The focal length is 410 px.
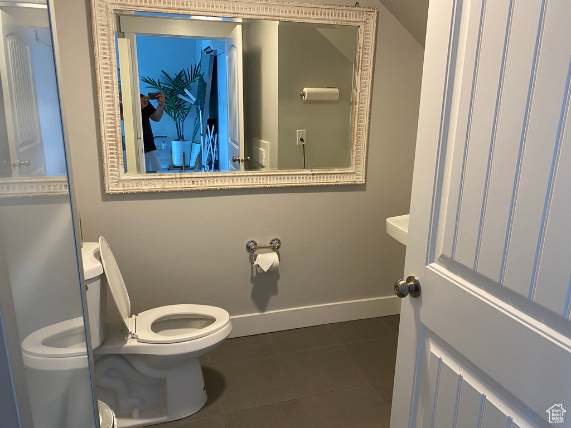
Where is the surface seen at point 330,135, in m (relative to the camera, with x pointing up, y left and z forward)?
(0.46, -0.26, 2.42)

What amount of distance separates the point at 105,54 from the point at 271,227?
125 centimetres

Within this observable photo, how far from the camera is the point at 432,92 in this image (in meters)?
1.02

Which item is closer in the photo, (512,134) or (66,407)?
(66,407)

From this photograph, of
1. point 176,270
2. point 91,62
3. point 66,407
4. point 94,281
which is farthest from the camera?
point 176,270

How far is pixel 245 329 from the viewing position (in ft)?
8.45

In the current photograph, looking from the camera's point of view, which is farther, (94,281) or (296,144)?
(296,144)

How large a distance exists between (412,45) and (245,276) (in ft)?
5.54

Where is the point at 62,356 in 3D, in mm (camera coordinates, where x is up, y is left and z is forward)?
(-201, 315, 586)

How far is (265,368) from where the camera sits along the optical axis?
2.28m

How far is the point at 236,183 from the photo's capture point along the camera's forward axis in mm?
2316

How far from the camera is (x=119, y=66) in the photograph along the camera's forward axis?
2.00 m

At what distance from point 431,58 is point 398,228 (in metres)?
0.92

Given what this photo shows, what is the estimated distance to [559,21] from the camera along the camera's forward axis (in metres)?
0.69

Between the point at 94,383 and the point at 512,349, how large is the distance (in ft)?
2.90

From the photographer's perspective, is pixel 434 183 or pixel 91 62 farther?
pixel 91 62

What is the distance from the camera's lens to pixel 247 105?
2256mm

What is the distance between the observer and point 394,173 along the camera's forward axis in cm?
263

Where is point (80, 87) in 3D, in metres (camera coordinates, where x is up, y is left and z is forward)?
(0.61, 0.99, 1.99)

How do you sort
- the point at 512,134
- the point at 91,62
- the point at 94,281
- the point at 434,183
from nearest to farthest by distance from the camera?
the point at 512,134 → the point at 434,183 → the point at 94,281 → the point at 91,62

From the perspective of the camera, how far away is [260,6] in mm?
2143

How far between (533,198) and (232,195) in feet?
5.79

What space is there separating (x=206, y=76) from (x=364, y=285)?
1.65m
